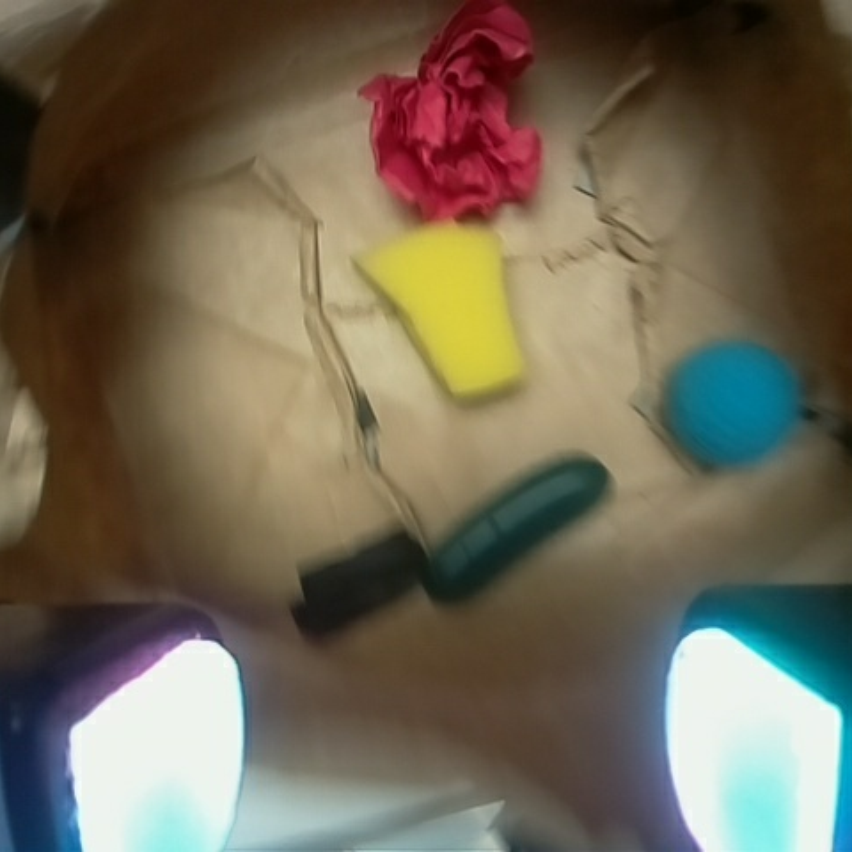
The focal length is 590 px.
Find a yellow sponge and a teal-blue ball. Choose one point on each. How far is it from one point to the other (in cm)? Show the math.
Yellow sponge: pixel (449, 311), depth ≈ 18.4 cm
Teal-blue ball: pixel (732, 403), depth ≈ 17.5 cm
Difference in the image plane ≈ 9.0 cm
Depth difference = 18.4 - 17.5 = 0.9 cm
Straight-line distance = sqrt(difference in the image plane^2 + depth difference^2) = sqrt(9.0^2 + 0.9^2) = 9.0 cm
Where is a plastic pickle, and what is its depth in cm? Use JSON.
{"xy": [515, 526], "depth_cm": 20.5}
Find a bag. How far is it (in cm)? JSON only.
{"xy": [165, 407], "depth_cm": 21.3}
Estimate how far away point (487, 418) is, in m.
0.22
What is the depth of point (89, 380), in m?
0.21
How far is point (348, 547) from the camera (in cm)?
21.7
